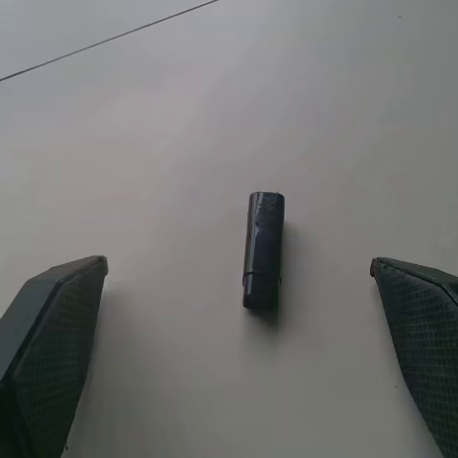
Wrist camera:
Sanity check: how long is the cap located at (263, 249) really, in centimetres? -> The longest visible dimension of the cap located at (263, 249) is 3.1 centimetres.
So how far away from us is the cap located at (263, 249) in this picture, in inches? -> The z-distance from the camera to the cap located at (263, 249) is 3.8 inches.
